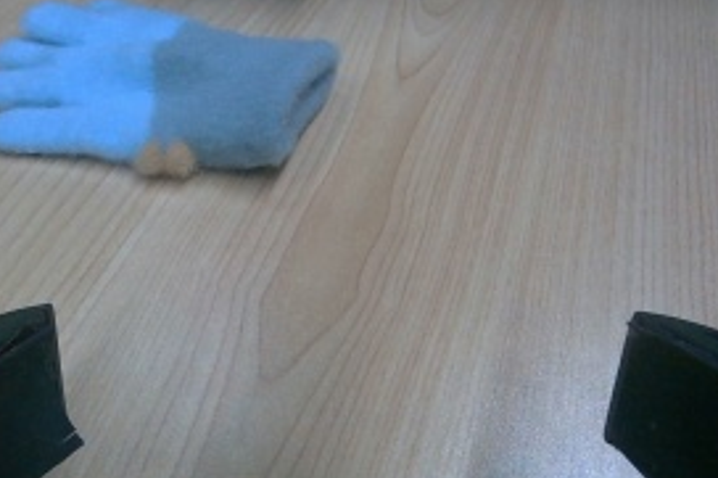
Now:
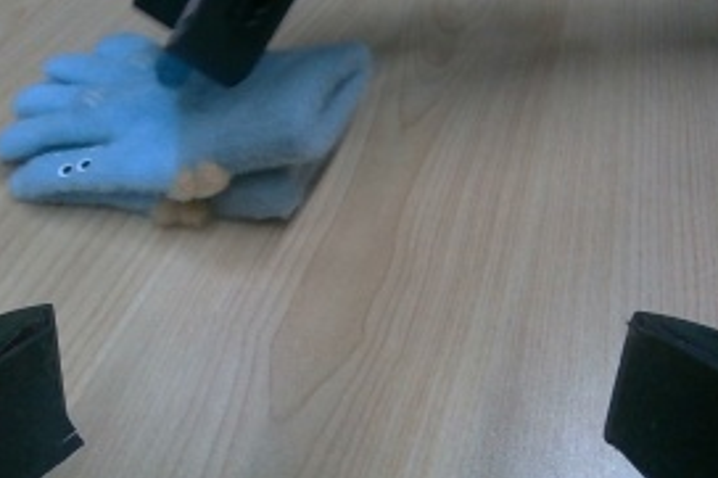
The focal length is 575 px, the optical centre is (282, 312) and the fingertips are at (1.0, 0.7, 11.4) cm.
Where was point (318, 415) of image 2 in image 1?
[309, 375]
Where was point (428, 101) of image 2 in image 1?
[427, 53]
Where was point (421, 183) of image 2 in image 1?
[418, 136]
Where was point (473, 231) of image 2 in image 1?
[473, 187]
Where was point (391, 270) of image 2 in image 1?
[388, 226]
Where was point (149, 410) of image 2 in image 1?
[132, 369]
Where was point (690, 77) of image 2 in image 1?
[699, 32]
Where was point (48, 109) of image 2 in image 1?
[24, 64]
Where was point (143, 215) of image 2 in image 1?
[127, 165]
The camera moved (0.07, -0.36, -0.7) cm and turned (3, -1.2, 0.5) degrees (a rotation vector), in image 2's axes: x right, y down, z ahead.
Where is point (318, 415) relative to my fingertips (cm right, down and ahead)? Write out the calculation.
In image 1: (309, 375)
Lens distortion: small
Corrected for the turn = (309, 375) rotated by (-3, 1.2, -0.5) degrees = (322, 405)
Shift in y = 405 - 415 = -10 px
Pixels from centre = 405 - 312 = 93 px
Depth = (focal length · move down - pixels from centre · move ahead) / shift = (575 · (-0.36) - 93 · (-0.7)) / (-10) = (-207 - (-65.1)) / (-10) = -141.9 / (-10) = 14.2 cm
Right of the camera = (x - centre x) · depth / focal length = (318 - 282) · 14.2 / 575 = 0.9 cm
Down from the camera = (y - centre y) · depth / focal length = (415 - 312) · 14.2 / 575 = 2.5 cm
From the fingertips = (right, down, depth) - fingertips = (0.9, 2.5, 14.2) - (1.0, 0.7, 11.4) = (-0.1, 1.8, 2.8) cm
If I closed now, would that point be between the fingertips? no
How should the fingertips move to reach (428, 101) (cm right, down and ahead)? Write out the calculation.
In image 1: (427, 53)
Lens distortion: small, but the shift is too small to rely on once the turn is undone
Depth ≈ 22.4 cm
Right of the camera = (x - centre x) · depth / focal length = (428 - 282) · 22.4 / 575 = 5.7 cm
Down from the camera = (y - centre y) · depth / focal length = (101 - 312) · 22.4 / 575 = -8.2 cm
From the fingertips = (right, down, depth) - fingertips = (5.7, -8.2, 22.4) - (1.0, 0.7, 11.4) = (4.7, -8.9, 11.0) cm
If I closed now, would that point be between the fingertips? no
